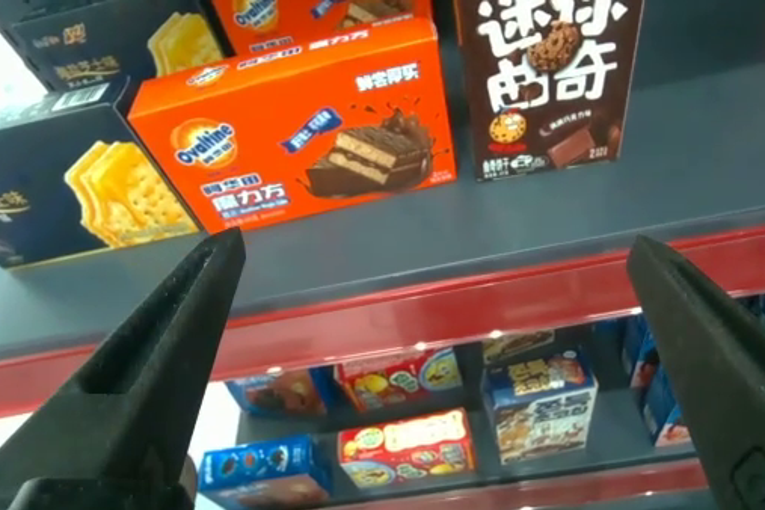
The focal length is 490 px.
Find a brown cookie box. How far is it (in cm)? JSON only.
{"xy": [545, 47], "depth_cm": 25.5}
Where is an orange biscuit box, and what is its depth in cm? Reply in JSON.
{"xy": [291, 133], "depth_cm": 28.4}
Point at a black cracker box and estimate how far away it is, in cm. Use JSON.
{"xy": [39, 178], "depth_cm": 31.1}
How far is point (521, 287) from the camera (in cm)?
27.8
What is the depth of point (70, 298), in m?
0.338
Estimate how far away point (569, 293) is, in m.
0.279
